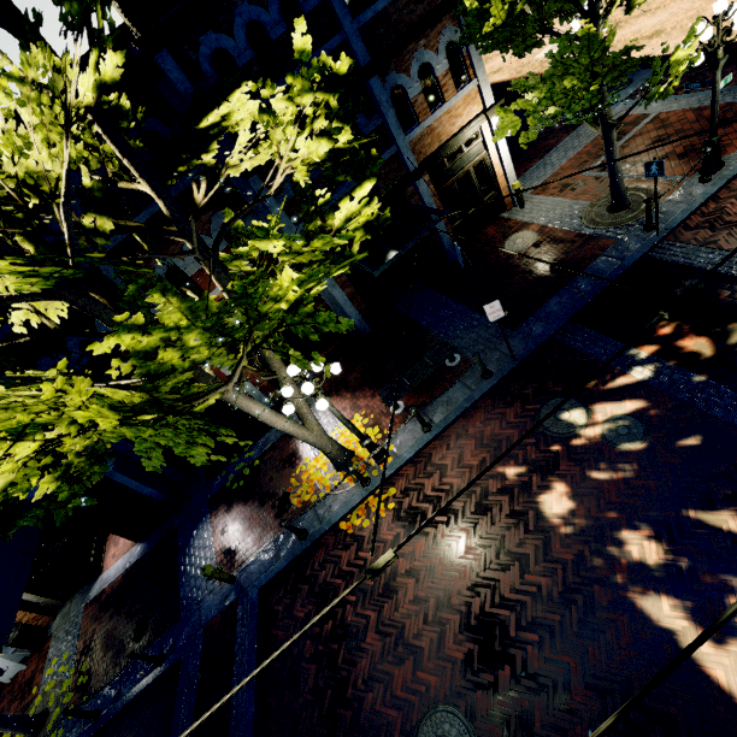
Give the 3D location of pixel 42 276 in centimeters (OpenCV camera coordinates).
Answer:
(-317, -89, 377)

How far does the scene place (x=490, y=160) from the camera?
1265 cm

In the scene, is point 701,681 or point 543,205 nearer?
point 701,681

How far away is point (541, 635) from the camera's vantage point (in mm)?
6007

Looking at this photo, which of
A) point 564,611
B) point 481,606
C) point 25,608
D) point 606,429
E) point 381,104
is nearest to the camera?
point 564,611

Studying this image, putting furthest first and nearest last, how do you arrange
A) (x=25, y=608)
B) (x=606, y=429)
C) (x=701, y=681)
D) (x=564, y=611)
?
(x=25, y=608), (x=606, y=429), (x=564, y=611), (x=701, y=681)

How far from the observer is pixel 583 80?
28.1 ft

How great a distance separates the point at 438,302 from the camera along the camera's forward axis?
12.5 metres

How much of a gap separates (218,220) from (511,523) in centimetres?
1022

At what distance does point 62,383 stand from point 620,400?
30.1 feet

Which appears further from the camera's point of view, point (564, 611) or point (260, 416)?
point (260, 416)

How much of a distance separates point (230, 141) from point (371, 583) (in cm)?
1050

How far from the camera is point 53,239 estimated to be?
364 inches

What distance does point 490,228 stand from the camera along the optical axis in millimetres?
13699

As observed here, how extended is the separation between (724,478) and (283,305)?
7.36 metres

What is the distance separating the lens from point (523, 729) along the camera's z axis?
545cm

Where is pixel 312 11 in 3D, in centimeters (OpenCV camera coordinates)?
(-129, -819, 897)

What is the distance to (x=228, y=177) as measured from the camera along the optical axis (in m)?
10.2

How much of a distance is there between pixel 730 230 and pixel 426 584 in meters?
10.3

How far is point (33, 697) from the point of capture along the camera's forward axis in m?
10.7

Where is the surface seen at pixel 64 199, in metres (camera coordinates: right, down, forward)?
(-3.84, -2.13, 4.91)

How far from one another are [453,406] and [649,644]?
17.9 feet
